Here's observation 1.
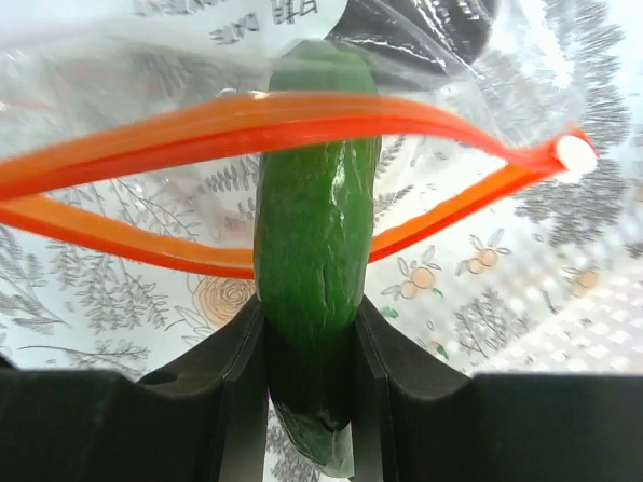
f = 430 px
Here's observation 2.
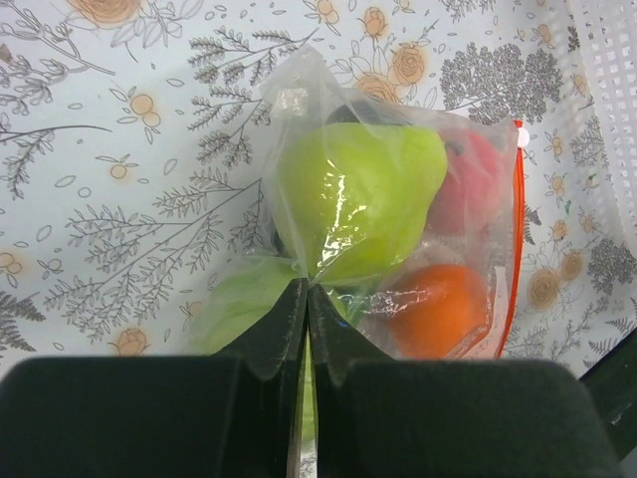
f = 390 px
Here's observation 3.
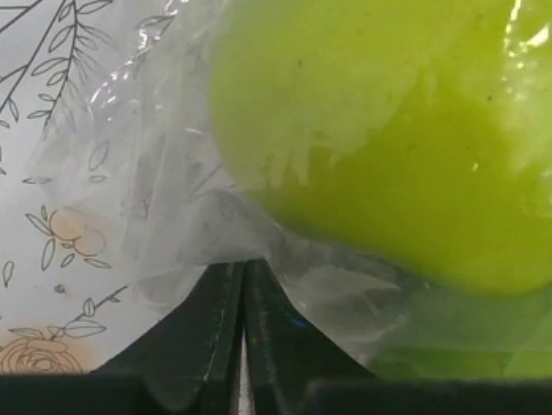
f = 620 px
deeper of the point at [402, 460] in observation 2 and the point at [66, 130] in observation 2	The point at [66, 130] in observation 2.
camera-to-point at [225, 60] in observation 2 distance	246 millimetres.
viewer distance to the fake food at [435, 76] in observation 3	93 millimetres.
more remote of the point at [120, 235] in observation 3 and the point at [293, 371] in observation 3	The point at [120, 235] in observation 3.
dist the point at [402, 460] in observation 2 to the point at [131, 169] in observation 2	243 millimetres.
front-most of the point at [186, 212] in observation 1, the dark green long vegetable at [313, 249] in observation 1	The dark green long vegetable at [313, 249] in observation 1.
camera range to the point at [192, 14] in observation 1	181 millimetres.
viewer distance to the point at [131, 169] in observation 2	234 millimetres.
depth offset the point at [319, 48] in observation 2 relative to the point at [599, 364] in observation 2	-137 millimetres.
